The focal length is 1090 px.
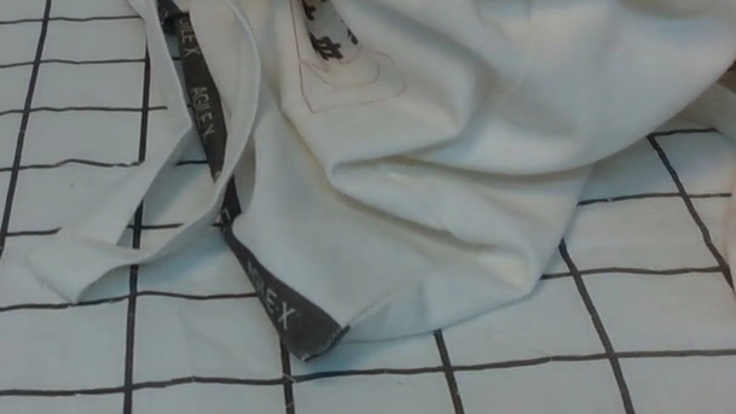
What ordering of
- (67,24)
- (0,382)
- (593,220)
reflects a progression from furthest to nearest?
(67,24) > (593,220) > (0,382)

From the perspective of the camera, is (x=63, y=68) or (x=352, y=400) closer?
(x=352, y=400)

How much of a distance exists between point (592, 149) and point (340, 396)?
11.7 centimetres

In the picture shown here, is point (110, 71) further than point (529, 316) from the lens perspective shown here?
Yes

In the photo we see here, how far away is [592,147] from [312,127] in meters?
0.091

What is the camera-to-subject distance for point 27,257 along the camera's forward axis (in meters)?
0.350

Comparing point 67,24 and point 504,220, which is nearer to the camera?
point 504,220

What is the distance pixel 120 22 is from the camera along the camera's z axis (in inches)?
18.79

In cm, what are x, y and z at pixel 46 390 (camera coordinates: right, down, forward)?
(-9.2, 5.3, 30.4)

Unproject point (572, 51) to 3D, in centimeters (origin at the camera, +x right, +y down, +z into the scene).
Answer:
(6.1, -4.6, 34.2)

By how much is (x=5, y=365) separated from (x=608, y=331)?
0.588 ft

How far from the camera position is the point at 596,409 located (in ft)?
1.006

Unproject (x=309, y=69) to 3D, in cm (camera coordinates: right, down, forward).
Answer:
(-2.1, -4.9, 39.6)

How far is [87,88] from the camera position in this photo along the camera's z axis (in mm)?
434

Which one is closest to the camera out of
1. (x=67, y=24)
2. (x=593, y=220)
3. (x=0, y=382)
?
(x=0, y=382)

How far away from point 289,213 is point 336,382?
2.35 inches

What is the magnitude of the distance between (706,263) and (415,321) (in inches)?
3.87

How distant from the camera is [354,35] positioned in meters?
0.374

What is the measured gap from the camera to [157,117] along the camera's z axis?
0.420 metres

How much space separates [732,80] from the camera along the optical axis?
0.419 m

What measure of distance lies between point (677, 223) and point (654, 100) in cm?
4.4

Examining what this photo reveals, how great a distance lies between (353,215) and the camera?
0.357 meters

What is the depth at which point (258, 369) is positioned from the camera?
1.031 ft
